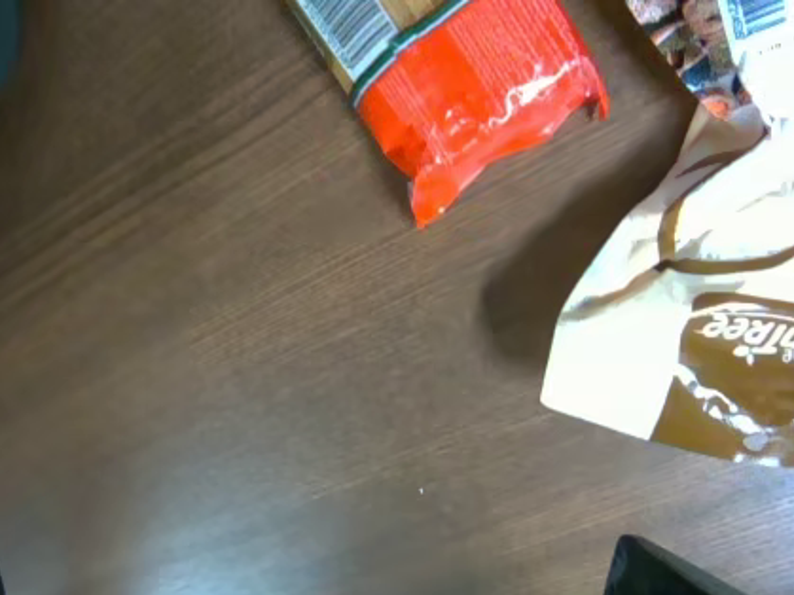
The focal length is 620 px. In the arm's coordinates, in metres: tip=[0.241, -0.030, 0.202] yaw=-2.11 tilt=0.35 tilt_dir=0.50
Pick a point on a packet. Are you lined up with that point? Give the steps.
Packet: pixel (465, 72)
Where the gripper would land: (443, 307)
Error right in the picture ≈ 0.006 m
Error up in the picture ≈ 0.097 m
Picture right, in the arm's axes = (cos(yaw), sin(yaw)) = (cos(-2.11), sin(-2.11)) = (-0.513, -0.858)
Picture up, in the arm's axes = (-sin(yaw), cos(yaw)) = (0.858, -0.513)
Move = error right × picture right + error up × picture up = 0.006 × (-0.513, -0.858) + 0.097 × (0.858, -0.513) = (0.080, -0.055) m
Target = tip + move = (0.241, -0.030) + (0.080, -0.055) = (0.321, -0.085) m
Length of the move = √(0.080² + (-0.055)²) = 0.097 m
Lined up (within 0.02 m)? 0.097 ≥ 0.02, so no
